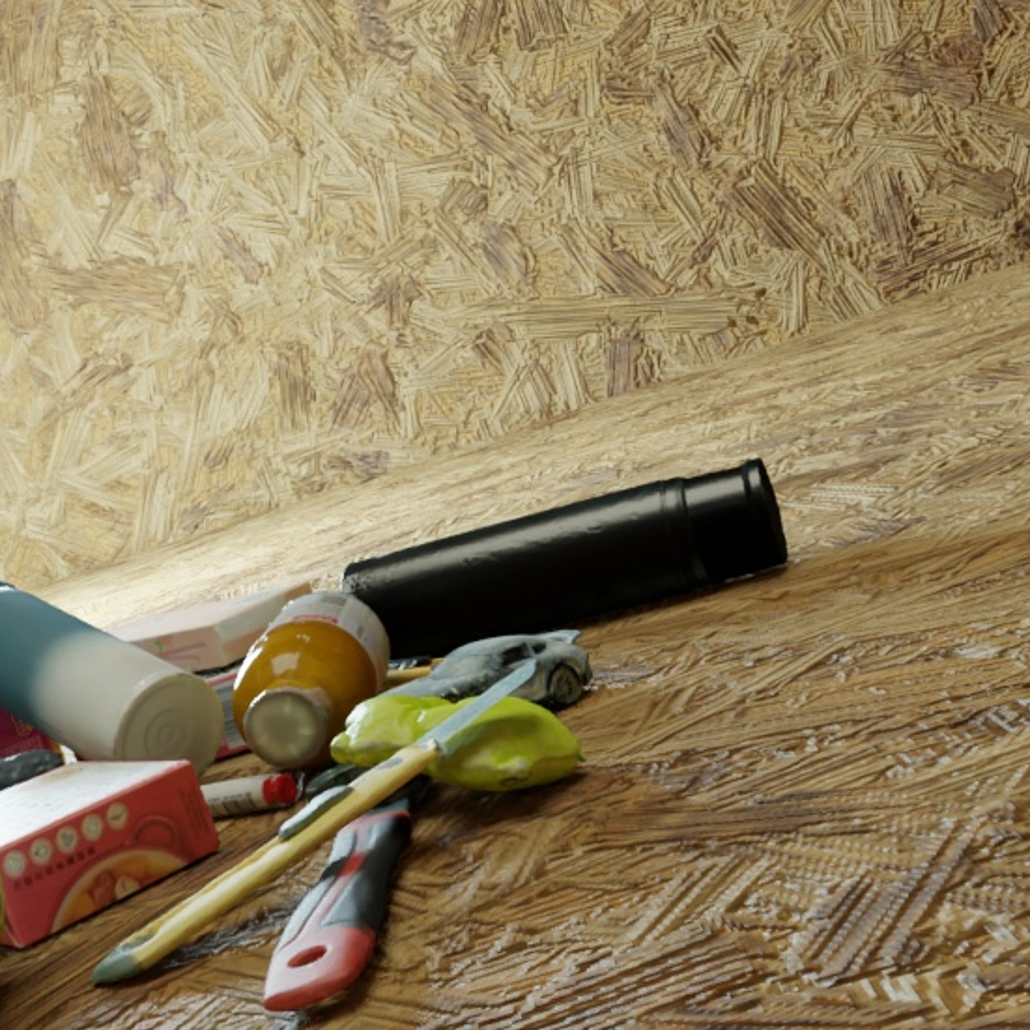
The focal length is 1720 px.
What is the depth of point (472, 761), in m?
0.662
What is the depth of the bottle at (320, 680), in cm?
85.1
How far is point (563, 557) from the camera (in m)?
0.939
